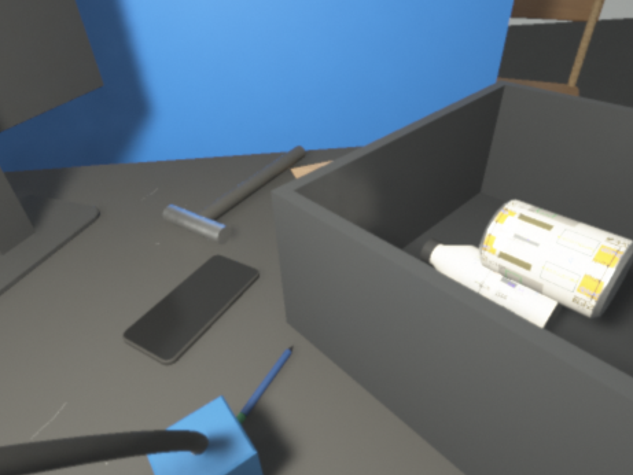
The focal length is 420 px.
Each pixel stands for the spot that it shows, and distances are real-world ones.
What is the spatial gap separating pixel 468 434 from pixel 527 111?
1.406ft

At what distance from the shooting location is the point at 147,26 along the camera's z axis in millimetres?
870

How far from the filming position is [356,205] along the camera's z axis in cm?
43.8

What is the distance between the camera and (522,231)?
37.9 cm

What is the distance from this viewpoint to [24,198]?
686 millimetres

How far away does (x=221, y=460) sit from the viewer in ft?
0.949

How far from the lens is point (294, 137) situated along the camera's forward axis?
1.047 meters

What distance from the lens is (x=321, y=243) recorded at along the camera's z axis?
0.340 meters

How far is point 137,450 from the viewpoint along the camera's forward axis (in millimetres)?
213

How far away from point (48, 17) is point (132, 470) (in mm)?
612

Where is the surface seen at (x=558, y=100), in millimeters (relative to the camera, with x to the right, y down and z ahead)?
(300, -170, 519)

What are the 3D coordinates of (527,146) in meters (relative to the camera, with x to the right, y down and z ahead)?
(0.289, -0.125, 0.572)

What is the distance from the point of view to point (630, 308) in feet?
1.510

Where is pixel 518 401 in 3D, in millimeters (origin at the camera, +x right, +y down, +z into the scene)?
(122, 99, 255)
